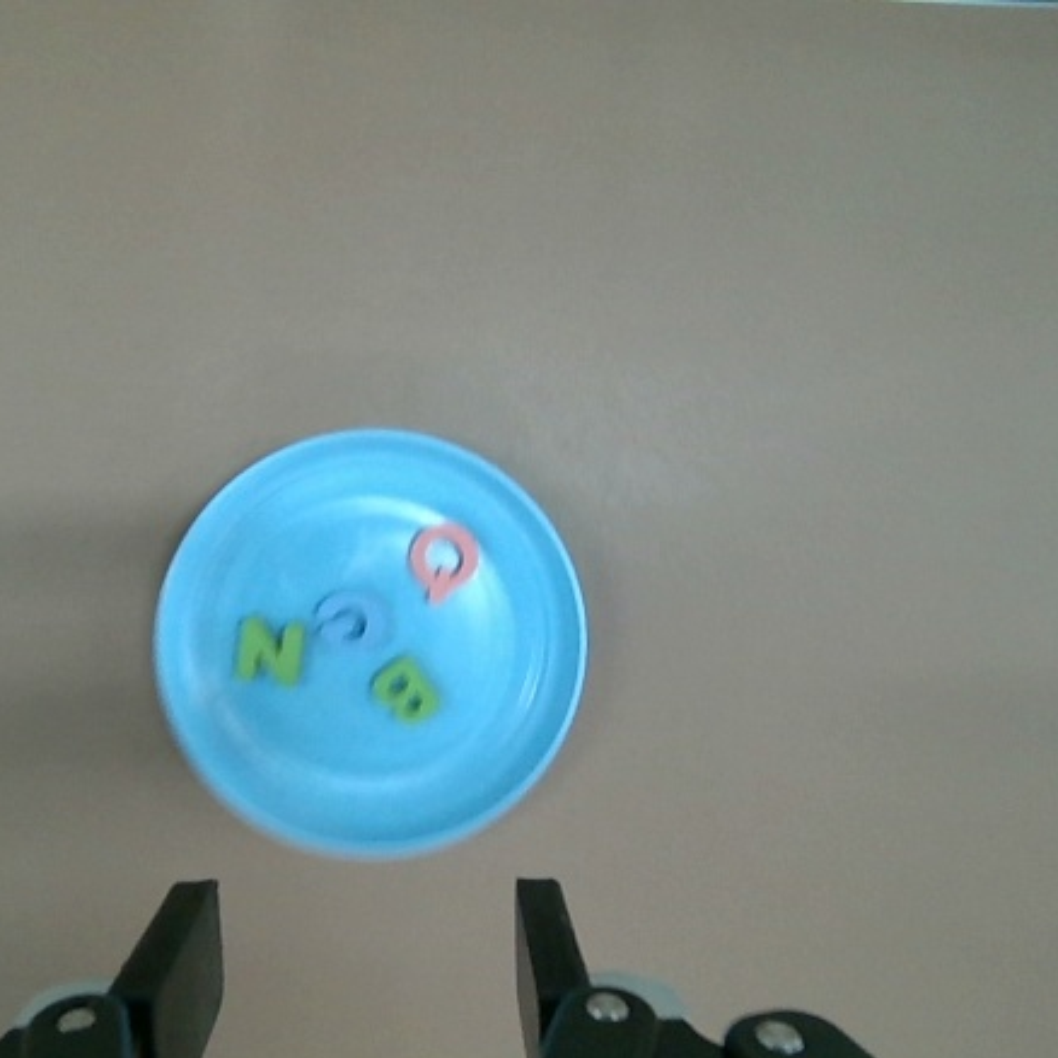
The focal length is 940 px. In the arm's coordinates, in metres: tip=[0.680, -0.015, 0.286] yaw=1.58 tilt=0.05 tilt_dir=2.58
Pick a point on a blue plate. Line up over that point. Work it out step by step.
Blue plate: pixel (368, 641)
Going straight down, the gripper lands at: (383, 663)
Offset right in the image ≈ -0.007 m
Offset up in the image ≈ 0.011 m
Image right, in the arm's axes = (cos(yaw), sin(yaw)) = (cos(1.58), sin(1.58)) = (-0.009, 1.000)
Image up, in the arm's axes = (-sin(yaw), cos(yaw)) = (-1.000, -0.009)
Move = offset right × image right + offset up × image up = -0.007 × (-0.009, 1.000) + 0.011 × (-1.000, -0.009) = (-0.011, -0.007) m
New position = tip + move = (0.680, -0.015) + (-0.011, -0.007) = (0.669, -0.022) m
Length of the move = √((-0.011)² + (-0.007)²) = 0.013 m
Already lined up (within 0.02 m)? 0.013 < 0.02, so yes
